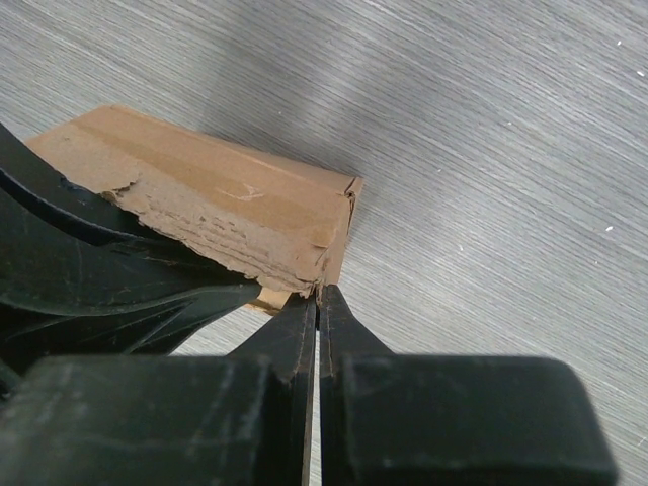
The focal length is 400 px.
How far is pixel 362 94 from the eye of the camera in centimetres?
24.2

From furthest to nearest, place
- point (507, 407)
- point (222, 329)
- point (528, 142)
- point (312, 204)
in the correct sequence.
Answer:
point (222, 329), point (528, 142), point (312, 204), point (507, 407)

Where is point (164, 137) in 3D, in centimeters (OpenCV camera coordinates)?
(-6.1, -4.0, 14.9)

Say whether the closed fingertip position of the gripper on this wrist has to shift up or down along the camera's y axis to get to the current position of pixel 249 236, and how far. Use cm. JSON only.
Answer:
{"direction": "up", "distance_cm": 2.0}

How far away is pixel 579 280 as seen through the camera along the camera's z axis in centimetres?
25.7

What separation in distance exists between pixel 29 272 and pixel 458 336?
25.7 centimetres

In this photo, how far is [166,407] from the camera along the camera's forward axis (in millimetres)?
32

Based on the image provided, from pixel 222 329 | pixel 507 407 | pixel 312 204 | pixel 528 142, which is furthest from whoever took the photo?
pixel 222 329

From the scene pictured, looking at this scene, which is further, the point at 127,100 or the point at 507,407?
the point at 127,100

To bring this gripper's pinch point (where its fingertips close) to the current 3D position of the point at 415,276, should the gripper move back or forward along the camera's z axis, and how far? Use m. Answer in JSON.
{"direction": "forward", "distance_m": 0.118}

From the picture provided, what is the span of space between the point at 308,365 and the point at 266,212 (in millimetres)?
65

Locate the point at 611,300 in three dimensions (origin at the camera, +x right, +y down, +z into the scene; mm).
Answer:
(188, 38, 258)

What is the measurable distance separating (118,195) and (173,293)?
0.114 feet

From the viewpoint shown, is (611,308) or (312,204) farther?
(611,308)

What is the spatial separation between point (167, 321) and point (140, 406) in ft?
0.34

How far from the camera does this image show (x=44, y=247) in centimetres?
7.8

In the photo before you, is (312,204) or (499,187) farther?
(499,187)

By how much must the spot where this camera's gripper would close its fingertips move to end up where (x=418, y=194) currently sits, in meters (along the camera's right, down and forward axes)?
(0.062, -0.049, 0.104)

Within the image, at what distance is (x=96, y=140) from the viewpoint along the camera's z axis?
0.14 metres

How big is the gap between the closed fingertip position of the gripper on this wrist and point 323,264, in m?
0.03

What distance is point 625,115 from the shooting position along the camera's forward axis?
9.11 inches

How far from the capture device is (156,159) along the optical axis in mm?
137

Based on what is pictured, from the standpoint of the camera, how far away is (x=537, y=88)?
232 mm

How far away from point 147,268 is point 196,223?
0.02 metres

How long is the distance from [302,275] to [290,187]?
44mm

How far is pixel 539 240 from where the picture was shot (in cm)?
25.3

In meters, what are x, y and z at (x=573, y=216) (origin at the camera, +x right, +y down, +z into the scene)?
(0.156, -0.017, 0.248)
